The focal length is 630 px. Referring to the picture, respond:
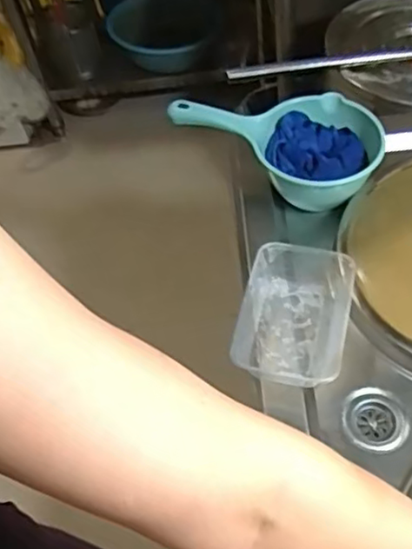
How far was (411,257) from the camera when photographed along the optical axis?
2.314 ft

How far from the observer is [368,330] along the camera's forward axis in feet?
2.19

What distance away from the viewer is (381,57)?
102.2 cm

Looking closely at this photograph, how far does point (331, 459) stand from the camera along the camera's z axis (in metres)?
0.32

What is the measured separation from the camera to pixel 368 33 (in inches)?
43.11

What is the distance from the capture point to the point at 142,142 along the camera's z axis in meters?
1.94

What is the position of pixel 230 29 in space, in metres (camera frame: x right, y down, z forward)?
(0.073, -0.653, 1.718)

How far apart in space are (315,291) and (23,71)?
4.510 feet

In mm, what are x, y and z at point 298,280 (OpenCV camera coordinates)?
(109, 8, 724)

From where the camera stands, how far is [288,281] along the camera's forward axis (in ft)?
2.39

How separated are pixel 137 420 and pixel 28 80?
1744mm

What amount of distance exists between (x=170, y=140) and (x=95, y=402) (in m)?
1.71

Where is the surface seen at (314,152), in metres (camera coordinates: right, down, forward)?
(0.135, -0.148, 0.774)

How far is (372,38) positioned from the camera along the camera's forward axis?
3.582ft

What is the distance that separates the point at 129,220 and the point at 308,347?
1192 mm

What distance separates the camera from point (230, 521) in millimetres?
284
